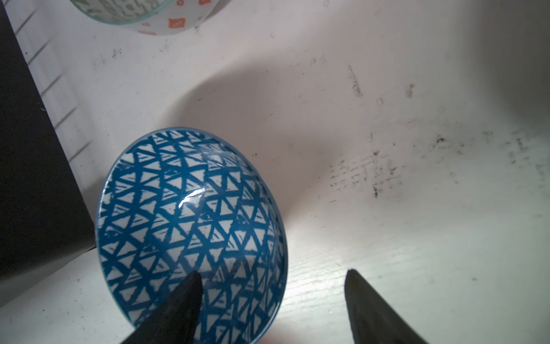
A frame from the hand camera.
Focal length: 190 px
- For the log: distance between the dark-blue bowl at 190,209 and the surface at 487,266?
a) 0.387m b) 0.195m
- b
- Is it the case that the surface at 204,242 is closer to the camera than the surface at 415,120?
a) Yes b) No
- b
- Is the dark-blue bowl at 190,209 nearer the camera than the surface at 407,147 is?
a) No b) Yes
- a
